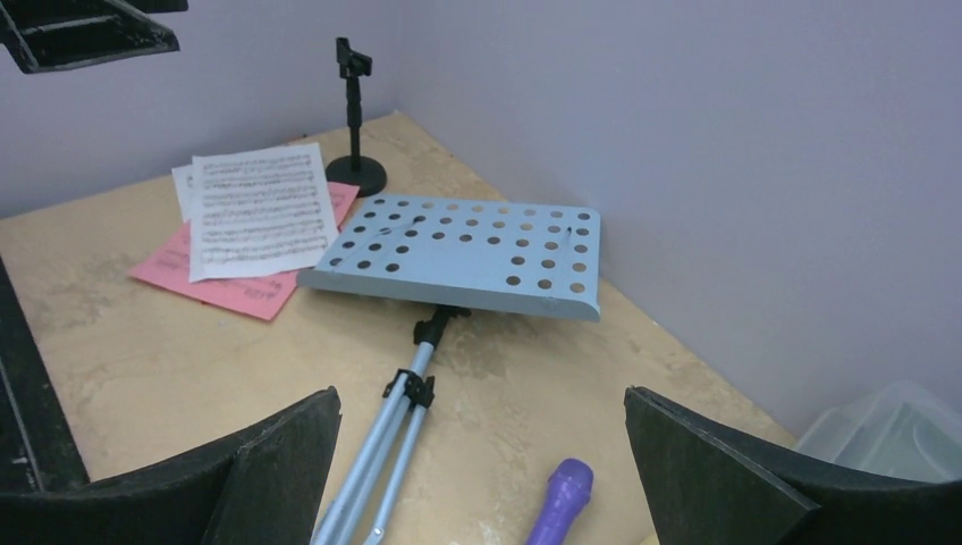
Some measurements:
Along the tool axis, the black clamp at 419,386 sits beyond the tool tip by 10.3 inches.
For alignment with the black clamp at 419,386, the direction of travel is left.
